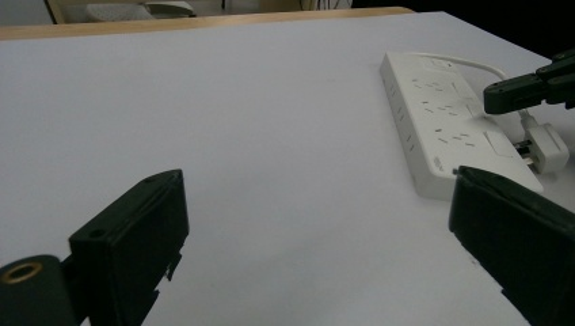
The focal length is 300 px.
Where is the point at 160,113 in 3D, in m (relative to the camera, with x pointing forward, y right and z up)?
(0.254, -0.110, 0.043)

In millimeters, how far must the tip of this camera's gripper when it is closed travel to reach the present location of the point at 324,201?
97

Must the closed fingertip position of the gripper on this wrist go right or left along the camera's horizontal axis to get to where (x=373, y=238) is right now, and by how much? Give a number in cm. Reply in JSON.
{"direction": "right", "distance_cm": 4.6}

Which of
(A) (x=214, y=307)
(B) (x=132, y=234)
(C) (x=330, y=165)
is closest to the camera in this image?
(B) (x=132, y=234)

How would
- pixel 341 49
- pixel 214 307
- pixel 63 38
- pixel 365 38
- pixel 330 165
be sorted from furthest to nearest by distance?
pixel 365 38 > pixel 341 49 > pixel 63 38 > pixel 330 165 > pixel 214 307

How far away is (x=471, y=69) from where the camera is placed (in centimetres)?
41.6

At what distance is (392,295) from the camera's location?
6.50 inches

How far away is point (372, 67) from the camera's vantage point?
1.237ft

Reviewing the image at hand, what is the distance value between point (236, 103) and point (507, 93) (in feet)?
0.772

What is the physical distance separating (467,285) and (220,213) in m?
0.157

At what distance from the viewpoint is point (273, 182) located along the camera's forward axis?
0.214m

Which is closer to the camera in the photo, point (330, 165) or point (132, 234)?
point (132, 234)

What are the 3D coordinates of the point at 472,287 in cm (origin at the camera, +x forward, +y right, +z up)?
(17.4, 11.0, -7.4)

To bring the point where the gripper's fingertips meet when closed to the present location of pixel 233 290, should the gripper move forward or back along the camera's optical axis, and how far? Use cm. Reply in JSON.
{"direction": "forward", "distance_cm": 4.2}

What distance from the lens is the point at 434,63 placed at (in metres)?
0.350

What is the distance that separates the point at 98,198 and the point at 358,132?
0.210 metres

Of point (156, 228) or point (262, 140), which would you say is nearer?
point (156, 228)

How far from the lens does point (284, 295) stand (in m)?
0.157

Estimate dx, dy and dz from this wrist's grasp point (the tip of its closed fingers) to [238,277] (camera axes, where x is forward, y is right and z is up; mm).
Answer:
(47, -37, -55)

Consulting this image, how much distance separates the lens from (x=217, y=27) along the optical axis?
0.400 meters

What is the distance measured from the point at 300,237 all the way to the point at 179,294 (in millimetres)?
75

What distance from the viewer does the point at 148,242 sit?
7.2cm

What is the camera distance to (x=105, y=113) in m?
0.243

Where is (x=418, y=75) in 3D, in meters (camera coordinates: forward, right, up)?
(0.320, 0.143, 0.096)

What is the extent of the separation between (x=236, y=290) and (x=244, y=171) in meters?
0.087

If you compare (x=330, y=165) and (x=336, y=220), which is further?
(x=330, y=165)

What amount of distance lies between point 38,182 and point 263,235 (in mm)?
149
